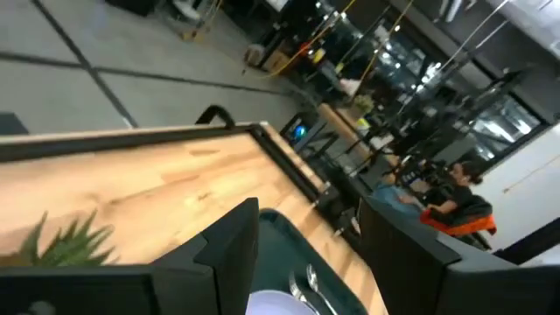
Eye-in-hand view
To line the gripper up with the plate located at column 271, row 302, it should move 0.029 meters left and 0.312 meters down.
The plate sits 0.451 meters from the camera.
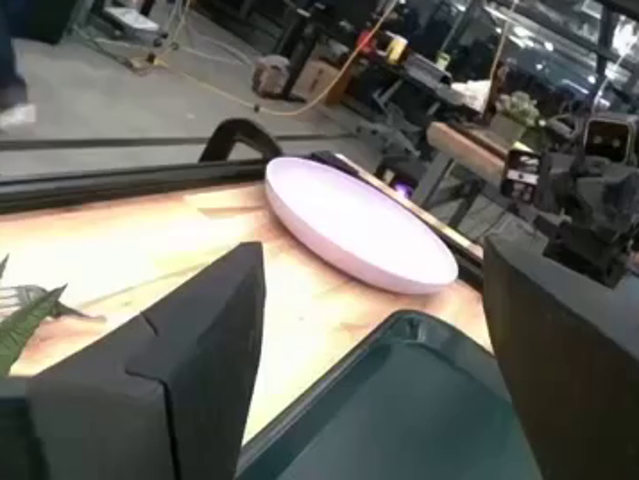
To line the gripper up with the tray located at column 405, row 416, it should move 0.054 meters right and 0.262 meters down.
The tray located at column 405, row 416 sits 0.422 meters from the camera.
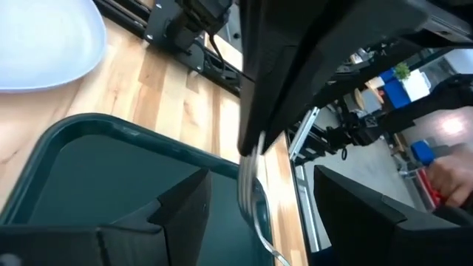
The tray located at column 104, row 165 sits 0.293 meters from the camera.
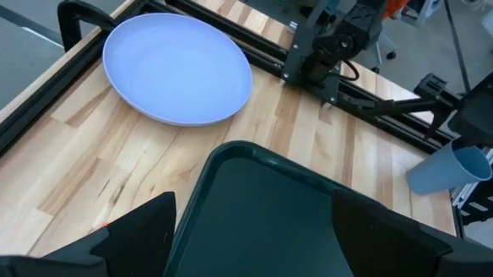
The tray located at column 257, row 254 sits 0.376 meters from the camera.
